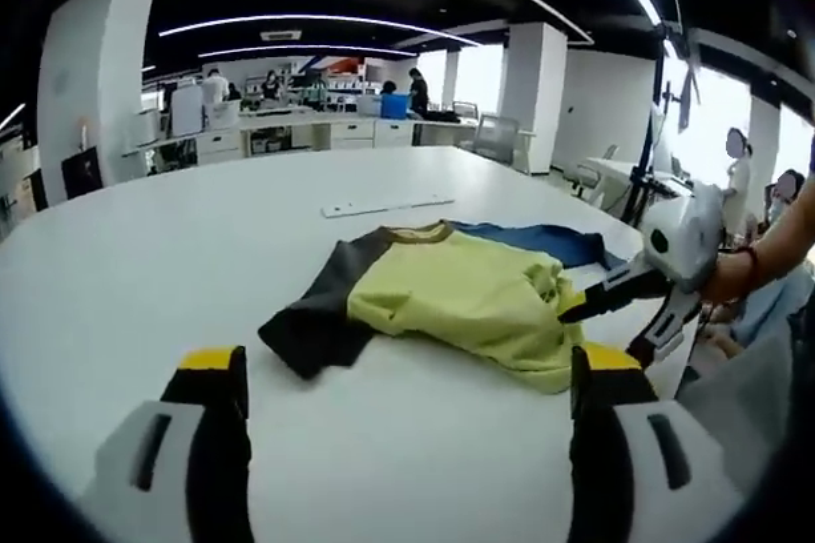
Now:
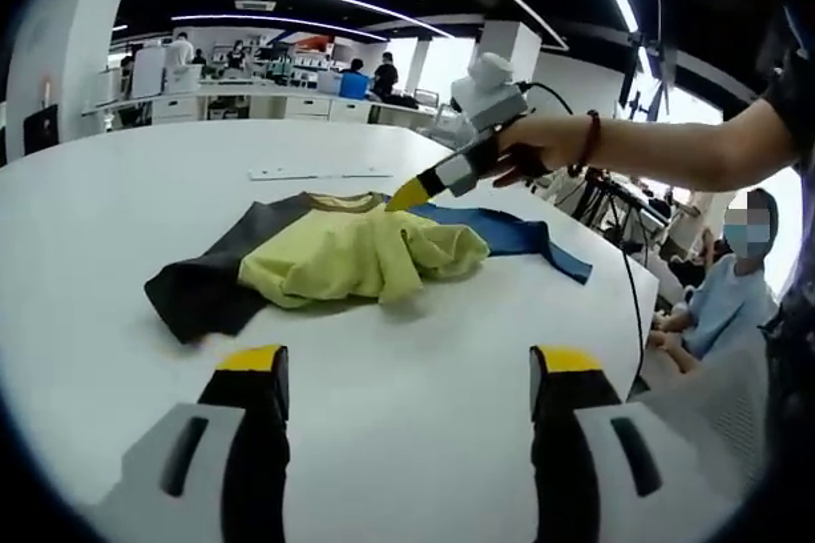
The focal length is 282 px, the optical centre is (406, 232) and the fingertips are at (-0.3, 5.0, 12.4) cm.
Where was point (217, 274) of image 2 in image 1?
[326, 314]
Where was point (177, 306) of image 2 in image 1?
[295, 347]
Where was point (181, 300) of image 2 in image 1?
[297, 341]
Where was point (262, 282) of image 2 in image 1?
[372, 316]
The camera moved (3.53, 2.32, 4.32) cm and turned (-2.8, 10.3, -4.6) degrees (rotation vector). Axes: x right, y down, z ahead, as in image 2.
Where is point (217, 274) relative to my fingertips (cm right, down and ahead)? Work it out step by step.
Match in image 1: (326, 314)
Lens distortion: too large to triangulate
Estimated depth: about 20.1 cm
Right of the camera: about -16.3 cm
Down from the camera: about 3.6 cm
Offset = (right, down, depth) - fingertips = (-16.3, 3.6, 20.1) - (-0.3, 5.0, 12.4) = (-16.0, -1.4, 7.7) cm
Would the fingertips close on that exact spot? no
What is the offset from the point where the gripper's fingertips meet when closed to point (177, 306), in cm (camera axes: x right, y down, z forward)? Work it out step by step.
Match in image 1: (295, 347)
Lens distortion: too large to triangulate
Estimated depth: about 16.0 cm
Right of the camera: about -17.9 cm
Down from the camera: about 5.8 cm
Offset = (right, down, depth) - fingertips = (-17.9, 5.8, 16.0) - (-0.3, 5.0, 12.4) = (-17.6, 0.8, 3.6) cm
Would the fingertips close on that exact spot? no
